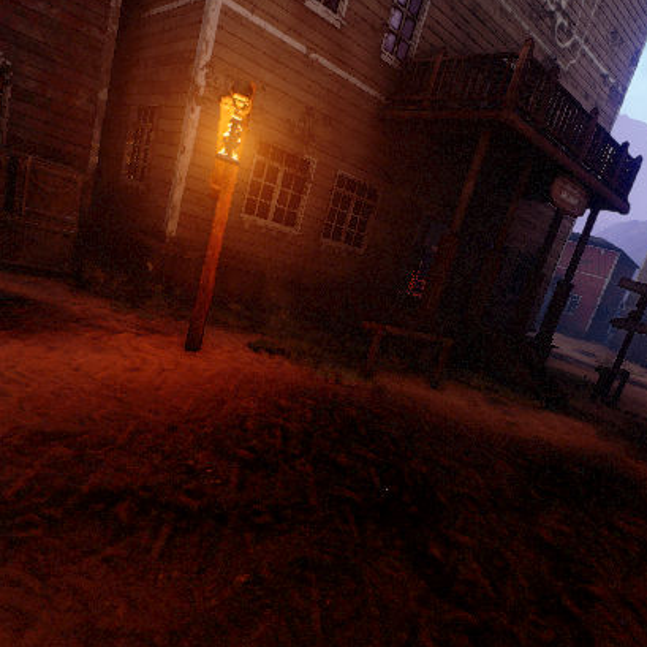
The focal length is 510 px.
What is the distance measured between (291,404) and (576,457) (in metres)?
4.34

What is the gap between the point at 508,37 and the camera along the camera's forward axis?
1321 cm

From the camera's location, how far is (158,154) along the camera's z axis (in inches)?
390

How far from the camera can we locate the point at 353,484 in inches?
169

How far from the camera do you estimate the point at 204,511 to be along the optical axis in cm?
332

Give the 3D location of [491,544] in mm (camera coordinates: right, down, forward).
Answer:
(1366, 1811, 3877)

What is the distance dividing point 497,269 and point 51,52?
31.4 feet

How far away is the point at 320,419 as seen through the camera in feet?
18.7

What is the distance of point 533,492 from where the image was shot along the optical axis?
5.21 metres

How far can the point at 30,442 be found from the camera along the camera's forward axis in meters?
3.62

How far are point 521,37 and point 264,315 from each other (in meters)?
9.70

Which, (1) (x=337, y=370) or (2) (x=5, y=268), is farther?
(2) (x=5, y=268)

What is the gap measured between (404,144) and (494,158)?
6.73 feet

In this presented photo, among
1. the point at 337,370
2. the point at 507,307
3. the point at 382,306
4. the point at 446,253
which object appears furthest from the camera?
the point at 507,307

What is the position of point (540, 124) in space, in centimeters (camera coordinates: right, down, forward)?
(405, -363, 980)

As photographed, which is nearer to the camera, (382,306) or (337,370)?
(337,370)

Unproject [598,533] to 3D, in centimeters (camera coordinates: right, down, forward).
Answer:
(272, 209, 468)

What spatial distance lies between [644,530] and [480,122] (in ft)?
24.2

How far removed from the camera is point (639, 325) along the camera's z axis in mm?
13565

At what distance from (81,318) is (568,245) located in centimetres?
3939

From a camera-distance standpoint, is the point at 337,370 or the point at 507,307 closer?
the point at 337,370

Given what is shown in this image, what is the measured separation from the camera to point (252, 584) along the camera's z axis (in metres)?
2.72

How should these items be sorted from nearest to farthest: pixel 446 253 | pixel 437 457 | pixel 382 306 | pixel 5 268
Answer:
pixel 437 457 < pixel 5 268 < pixel 446 253 < pixel 382 306
